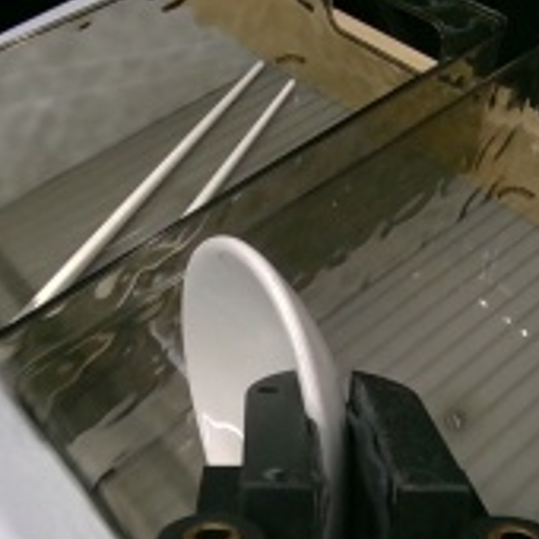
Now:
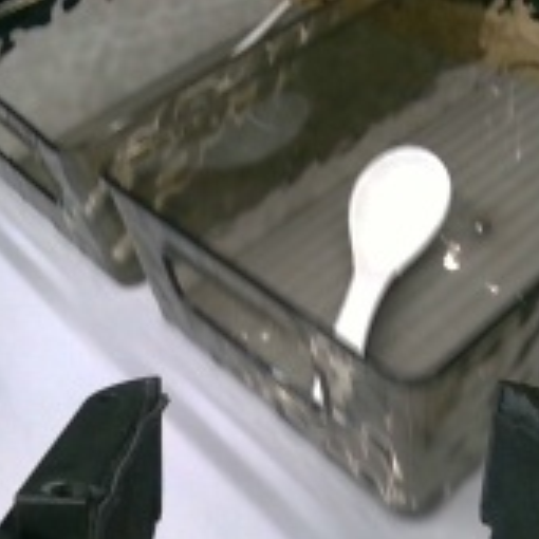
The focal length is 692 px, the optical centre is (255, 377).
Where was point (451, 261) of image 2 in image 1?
hidden
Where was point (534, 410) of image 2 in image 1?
on the gripper
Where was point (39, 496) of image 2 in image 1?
on the gripper
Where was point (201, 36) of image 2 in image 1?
[158, 100]
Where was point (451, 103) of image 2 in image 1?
[431, 230]
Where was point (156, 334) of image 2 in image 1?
[83, 516]
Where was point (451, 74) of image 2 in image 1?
[433, 196]
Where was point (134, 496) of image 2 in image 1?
on the gripper
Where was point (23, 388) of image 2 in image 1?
out of view
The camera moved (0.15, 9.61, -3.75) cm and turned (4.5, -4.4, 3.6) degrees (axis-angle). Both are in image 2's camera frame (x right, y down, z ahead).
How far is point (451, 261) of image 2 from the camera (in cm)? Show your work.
Match in image 1: hidden, so can't triangulate
Estimated depth ≈ 29.5 cm
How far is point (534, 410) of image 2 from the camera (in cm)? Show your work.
Match in image 1: it moves with the camera, so can't triangulate
Estimated depth ≈ 8.8 cm
